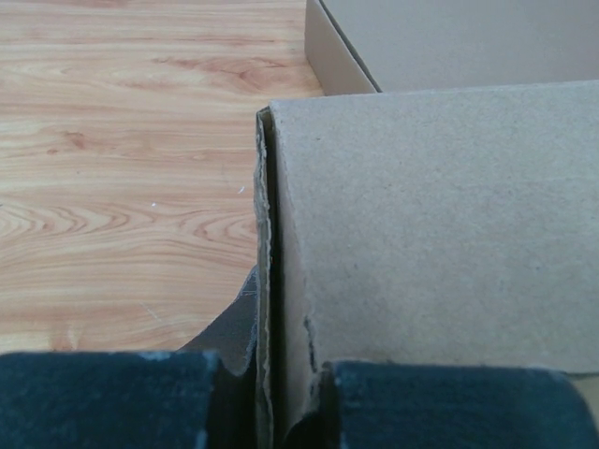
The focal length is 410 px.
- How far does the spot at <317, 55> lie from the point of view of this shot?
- 36.6 cm
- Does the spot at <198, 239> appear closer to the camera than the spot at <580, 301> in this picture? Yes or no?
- no
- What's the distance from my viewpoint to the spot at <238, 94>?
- 36.3 cm
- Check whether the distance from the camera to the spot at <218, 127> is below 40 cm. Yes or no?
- yes
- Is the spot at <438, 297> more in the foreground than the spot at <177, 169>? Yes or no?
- yes
